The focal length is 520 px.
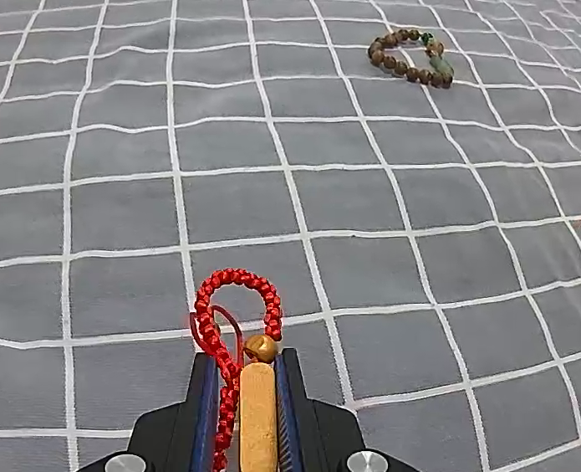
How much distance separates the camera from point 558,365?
0.195 meters

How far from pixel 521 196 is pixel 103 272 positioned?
8.10 inches

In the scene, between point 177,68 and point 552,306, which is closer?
point 552,306

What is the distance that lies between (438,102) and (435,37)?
0.275ft

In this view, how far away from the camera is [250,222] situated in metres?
0.214

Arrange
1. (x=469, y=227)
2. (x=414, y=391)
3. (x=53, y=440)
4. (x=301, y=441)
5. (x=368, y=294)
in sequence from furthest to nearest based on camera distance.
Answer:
(x=469, y=227)
(x=368, y=294)
(x=414, y=391)
(x=53, y=440)
(x=301, y=441)

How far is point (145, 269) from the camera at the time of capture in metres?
0.196

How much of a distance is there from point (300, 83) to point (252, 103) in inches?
1.32

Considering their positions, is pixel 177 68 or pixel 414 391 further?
pixel 177 68

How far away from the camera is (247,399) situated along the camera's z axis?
0.104m

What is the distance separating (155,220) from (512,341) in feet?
0.519

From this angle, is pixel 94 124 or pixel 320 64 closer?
pixel 94 124

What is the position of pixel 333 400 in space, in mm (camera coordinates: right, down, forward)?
(16, 57, 174)

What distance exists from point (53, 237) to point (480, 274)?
18.4 centimetres

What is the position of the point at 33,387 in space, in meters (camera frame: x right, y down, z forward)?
(-0.091, 0.054, 0.162)

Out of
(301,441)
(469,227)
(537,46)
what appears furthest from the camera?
(537,46)

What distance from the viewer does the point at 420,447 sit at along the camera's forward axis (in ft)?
0.547

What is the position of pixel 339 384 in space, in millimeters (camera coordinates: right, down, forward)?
(18, 53, 178)

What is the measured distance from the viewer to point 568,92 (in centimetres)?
32.6

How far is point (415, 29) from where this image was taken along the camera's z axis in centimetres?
32.4

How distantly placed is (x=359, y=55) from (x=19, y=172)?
0.683 ft

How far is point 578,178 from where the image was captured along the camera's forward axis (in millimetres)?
269

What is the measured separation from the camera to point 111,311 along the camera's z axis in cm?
18.4
